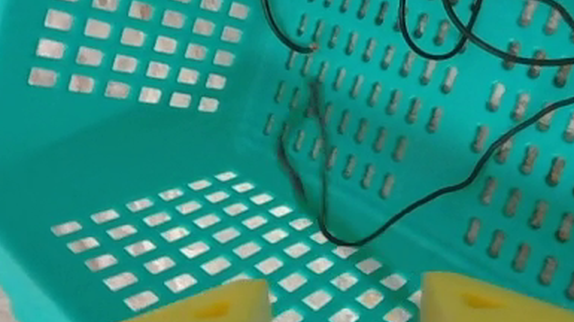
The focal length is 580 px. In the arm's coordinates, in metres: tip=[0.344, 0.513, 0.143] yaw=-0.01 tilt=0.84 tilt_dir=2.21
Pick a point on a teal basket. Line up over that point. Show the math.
Teal basket: at (120, 187)
Where the gripper would land: (546, 247)
Error right in the image ≈ -0.131 m
Error up in the image ≈ 0.023 m
Image right, in the arm's axes = (cos(yaw), sin(yaw)) = (cos(-0.01), sin(-0.01)) = (1.000, -0.010)
Image up, in the arm's axes = (-sin(yaw), cos(yaw)) = (0.010, 1.000)
Move = error right × image right + error up × image up = -0.131 × (1.000, -0.010) + 0.023 × (0.010, 1.000) = (-0.131, 0.024) m
New position = tip + move = (0.344, 0.513) + (-0.131, 0.024) = (0.213, 0.537) m
Length of the move = √((-0.131)² + 0.024²) = 0.133 m
Already lined up (within 0.02 m)? 0.133 ≥ 0.02, so no
